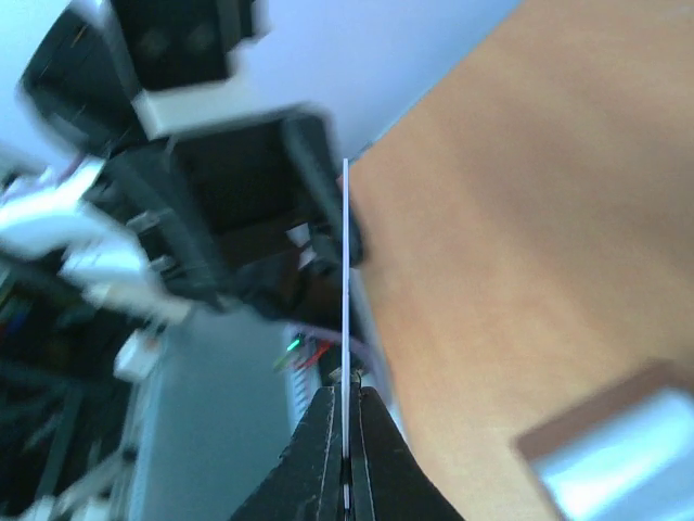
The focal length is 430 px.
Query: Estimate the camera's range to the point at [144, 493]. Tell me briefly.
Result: About 25.3 inches from the camera.
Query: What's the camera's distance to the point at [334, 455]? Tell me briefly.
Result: Around 2.6 inches.
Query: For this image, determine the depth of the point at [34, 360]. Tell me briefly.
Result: Somewhere near 157.3 inches.
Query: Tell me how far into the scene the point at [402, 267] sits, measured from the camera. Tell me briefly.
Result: Depth: 18.4 inches.
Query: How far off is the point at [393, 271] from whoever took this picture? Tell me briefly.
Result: Approximately 18.7 inches.
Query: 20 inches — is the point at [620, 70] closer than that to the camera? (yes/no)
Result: yes
